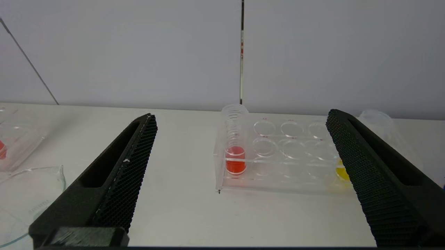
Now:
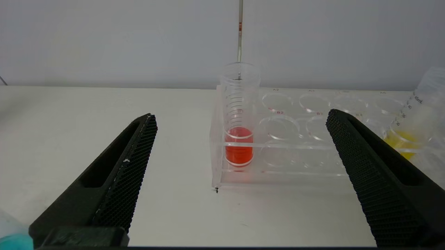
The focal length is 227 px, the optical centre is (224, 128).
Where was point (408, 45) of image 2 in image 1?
[372, 83]
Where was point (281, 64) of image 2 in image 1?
[273, 94]
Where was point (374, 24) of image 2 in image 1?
[344, 68]
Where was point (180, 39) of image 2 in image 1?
[194, 75]
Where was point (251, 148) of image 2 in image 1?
[243, 162]
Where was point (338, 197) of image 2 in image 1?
[306, 199]
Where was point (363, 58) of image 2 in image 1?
[338, 91]
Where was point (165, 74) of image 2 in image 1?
[181, 99]
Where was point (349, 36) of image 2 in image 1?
[325, 75]
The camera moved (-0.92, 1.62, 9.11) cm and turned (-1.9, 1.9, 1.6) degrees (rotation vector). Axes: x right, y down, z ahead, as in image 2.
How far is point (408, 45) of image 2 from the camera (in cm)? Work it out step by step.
Same point in image 1: (372, 83)
Lens distortion: small
Corrected for the turn = (372, 83) rotated by (1.9, -1.9, -1.6) degrees = (361, 72)
Shift in x = 361 - 408 = -47 px
Pixels from centre = 361 - 224 = 137 px
Depth = (focal length * move right - pixels from centre * move ahead) / shift = (227 * (-0.92) - 137 * 9.11) / (-47) = (-208.84 - 1248.07) / (-47) = -1456.91 / (-47) = 31.0 cm
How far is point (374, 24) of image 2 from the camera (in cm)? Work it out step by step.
Same point in image 1: (344, 68)
Lens distortion: small
Corrected for the turn = (344, 68) rotated by (1.9, -1.9, -1.6) degrees = (334, 58)
Shift in x = 334 - 374 = -40 px
Pixels from centre = 334 - 224 = 110 px
Depth = (focal length * move right - pixels from centre * move ahead) / shift = (227 * (-0.92) - 110 * 9.11) / (-40) = (-208.84 - 1002.1) / (-40) = -1210.94 / (-40) = 30.3 cm
